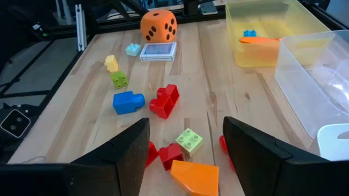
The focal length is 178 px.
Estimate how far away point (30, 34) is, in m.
0.67
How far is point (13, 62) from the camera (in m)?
2.76
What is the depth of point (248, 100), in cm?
34.5
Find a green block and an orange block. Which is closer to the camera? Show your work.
Green block: pixel (189, 139), depth: about 28.0 cm
Orange block: pixel (195, 174), depth: about 22.9 cm
Compare the depths: 22.9 < 28.0
Closer: orange block
